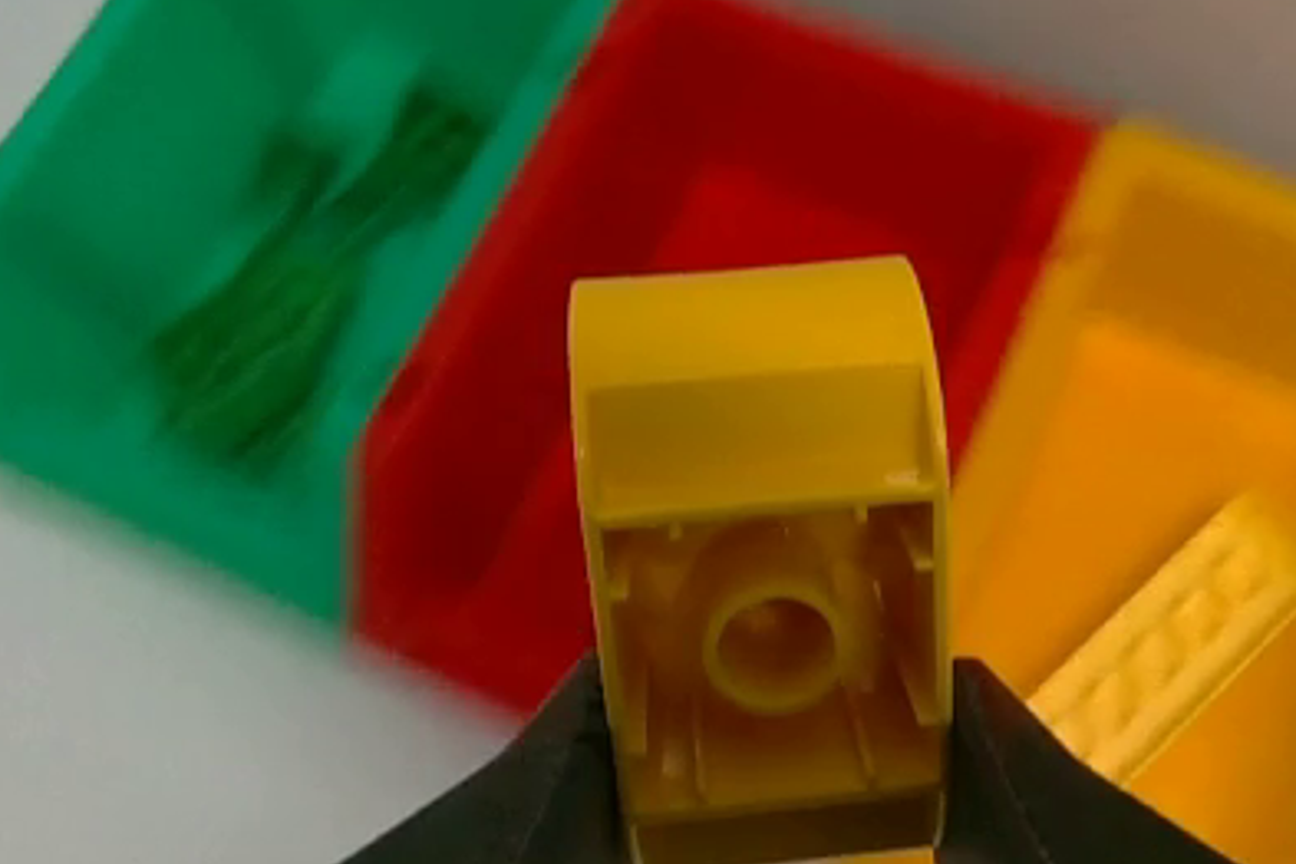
Prompt: Were the photo reflected across its horizontal midline, where would the yellow plate @ (1185,624) end up, left or right?
Response: right

Prompt: Would the NumPy slice img[:, img.shape[1] // 2:] include the yellow plate @ (1185,624)?
Response: yes

